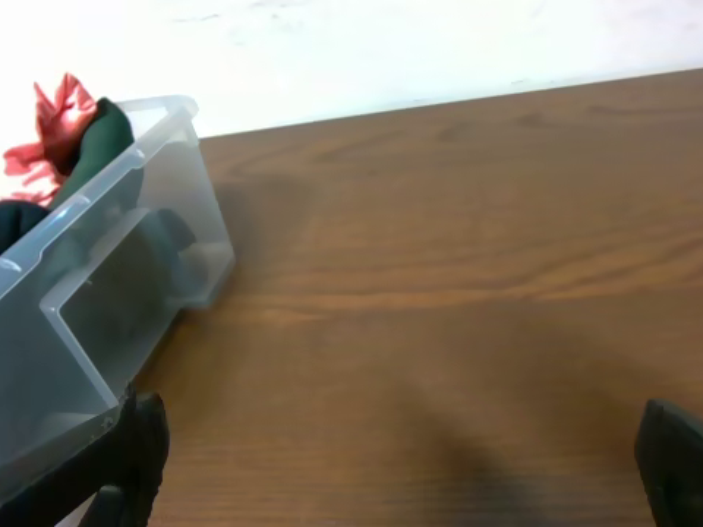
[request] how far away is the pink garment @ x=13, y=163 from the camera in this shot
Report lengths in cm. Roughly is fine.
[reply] 30 centimeters
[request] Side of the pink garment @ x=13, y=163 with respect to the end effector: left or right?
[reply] left
